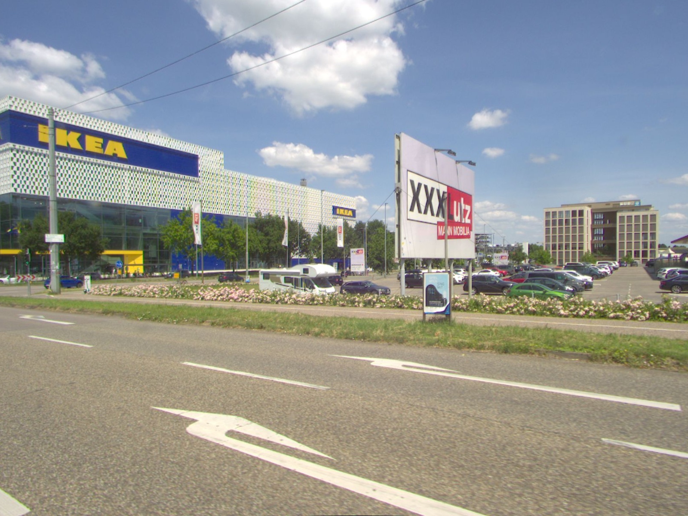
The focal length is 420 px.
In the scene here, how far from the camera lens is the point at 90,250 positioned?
71.3m

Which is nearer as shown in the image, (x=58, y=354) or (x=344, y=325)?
(x=58, y=354)

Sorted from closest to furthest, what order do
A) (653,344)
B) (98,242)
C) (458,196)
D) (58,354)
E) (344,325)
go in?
(653,344) < (58,354) < (344,325) < (458,196) < (98,242)

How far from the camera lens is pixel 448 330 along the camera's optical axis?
8668 millimetres

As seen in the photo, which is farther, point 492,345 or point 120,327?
point 120,327

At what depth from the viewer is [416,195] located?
15.7m

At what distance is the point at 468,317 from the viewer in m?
11.6

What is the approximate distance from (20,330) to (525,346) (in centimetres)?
1213

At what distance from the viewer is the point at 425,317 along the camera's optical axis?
11.4m

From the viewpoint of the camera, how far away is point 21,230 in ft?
244

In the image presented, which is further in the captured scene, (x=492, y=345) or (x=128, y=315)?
(x=128, y=315)

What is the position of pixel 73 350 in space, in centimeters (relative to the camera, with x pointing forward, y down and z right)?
(813, 169, -512)

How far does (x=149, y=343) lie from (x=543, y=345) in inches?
305

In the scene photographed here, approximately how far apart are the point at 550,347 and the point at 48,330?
11962 millimetres

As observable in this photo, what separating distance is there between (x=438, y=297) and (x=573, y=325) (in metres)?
3.46

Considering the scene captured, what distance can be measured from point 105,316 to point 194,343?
7.28 m

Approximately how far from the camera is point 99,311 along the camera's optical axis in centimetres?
1558

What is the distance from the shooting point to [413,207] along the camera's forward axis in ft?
50.7

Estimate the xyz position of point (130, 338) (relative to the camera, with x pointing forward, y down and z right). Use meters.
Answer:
(9.49, 1.73, -4.72)

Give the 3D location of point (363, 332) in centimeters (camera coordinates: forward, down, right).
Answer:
(917, 156, 45)

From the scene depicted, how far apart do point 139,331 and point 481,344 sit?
323 inches

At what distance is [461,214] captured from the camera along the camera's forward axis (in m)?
19.6

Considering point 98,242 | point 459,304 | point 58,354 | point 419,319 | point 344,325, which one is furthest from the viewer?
point 98,242
